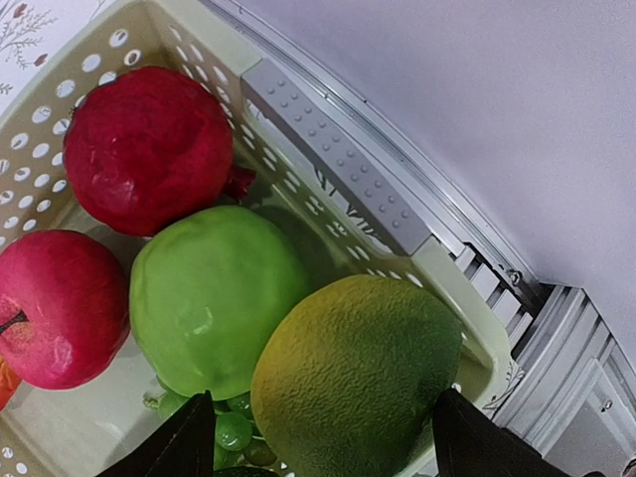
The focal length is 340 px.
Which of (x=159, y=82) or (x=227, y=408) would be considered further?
(x=227, y=408)

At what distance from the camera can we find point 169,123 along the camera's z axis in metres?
0.11

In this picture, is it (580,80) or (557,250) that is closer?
(580,80)

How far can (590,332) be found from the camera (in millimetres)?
210

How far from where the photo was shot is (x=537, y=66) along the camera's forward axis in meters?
0.10

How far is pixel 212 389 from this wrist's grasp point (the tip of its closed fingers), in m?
0.04

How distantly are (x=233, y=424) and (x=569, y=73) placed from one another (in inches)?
7.95

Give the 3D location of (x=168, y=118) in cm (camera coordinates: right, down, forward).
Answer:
(-5.4, -4.2, 10.7)

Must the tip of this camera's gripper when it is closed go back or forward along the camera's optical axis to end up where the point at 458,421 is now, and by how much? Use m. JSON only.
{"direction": "back", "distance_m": 0.021}

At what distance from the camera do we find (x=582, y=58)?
8.5 cm

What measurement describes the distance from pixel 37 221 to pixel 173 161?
0.361 feet

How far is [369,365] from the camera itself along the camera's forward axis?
79 millimetres

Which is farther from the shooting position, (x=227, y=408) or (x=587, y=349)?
(x=587, y=349)

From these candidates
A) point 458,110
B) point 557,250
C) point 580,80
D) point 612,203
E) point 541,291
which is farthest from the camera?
point 541,291

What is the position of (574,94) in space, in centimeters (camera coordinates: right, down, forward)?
(10.2, -5.7, 10.1)

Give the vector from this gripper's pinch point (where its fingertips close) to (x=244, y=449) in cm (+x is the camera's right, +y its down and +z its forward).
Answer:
(-3.6, 4.8, 4.2)

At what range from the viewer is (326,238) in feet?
0.59

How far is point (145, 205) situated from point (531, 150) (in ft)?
0.59

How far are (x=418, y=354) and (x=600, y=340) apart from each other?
0.26m

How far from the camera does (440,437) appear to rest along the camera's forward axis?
0.269ft

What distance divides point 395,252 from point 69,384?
5.69 inches

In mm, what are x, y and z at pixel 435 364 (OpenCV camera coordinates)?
(31, 34, 83)

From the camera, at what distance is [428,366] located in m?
0.08

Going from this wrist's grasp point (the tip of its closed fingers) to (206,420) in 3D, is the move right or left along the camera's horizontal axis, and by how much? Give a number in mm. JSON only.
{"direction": "left", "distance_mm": 34}

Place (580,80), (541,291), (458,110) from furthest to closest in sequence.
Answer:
(541,291)
(458,110)
(580,80)

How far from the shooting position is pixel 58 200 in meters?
0.15

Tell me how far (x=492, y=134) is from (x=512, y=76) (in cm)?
4.6
